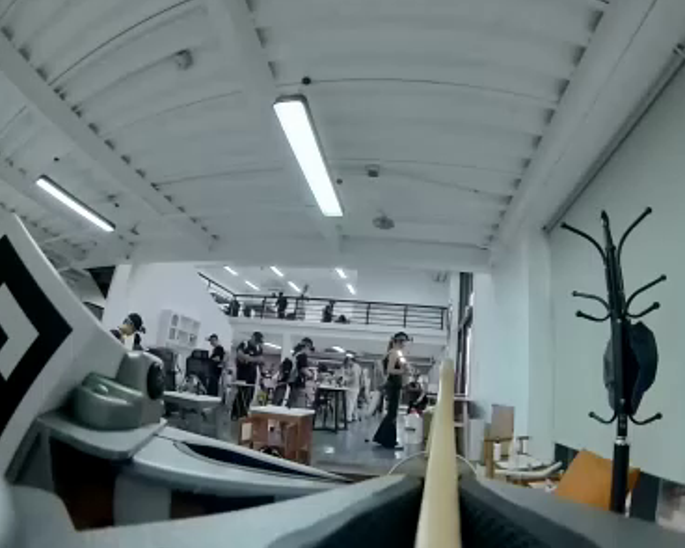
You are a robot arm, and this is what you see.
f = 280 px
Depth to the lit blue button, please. Lit blue button not found
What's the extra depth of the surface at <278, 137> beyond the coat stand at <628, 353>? Around 1.90 m
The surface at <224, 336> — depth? Around 5.57 m
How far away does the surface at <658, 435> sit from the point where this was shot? Around 0.54 m
